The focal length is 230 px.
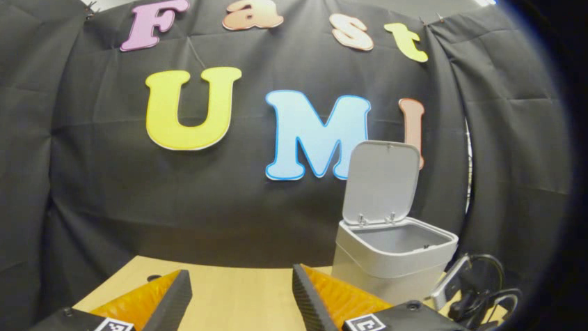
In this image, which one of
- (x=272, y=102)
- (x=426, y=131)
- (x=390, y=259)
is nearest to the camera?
(x=390, y=259)

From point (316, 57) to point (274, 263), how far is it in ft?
3.04

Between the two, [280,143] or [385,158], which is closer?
[385,158]

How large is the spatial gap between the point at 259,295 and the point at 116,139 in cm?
79.6

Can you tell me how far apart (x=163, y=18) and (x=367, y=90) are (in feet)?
3.16

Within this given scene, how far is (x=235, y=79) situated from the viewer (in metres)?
0.72

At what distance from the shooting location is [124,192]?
24.43 inches

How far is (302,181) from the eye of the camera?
2.582 feet

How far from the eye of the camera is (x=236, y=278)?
0.67 metres

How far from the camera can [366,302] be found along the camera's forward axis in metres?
0.09

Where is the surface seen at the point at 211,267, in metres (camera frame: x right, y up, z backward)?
(-0.287, -0.434, -0.710)

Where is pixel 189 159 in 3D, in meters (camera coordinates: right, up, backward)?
(-0.347, 0.024, -0.687)

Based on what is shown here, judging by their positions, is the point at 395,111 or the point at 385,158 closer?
the point at 385,158

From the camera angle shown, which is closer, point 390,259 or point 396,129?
point 390,259

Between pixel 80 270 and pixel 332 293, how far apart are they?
1.14m

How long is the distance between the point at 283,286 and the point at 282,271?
0.377 ft

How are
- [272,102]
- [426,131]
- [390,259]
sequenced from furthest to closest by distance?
[426,131] → [272,102] → [390,259]

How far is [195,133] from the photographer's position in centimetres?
69.0

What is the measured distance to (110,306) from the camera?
0.188ft

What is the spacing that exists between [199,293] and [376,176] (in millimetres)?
631

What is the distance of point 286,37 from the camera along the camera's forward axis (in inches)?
30.38

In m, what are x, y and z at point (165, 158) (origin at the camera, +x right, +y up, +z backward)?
(-0.433, 0.031, -0.664)

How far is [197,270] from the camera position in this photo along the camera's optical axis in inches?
26.31
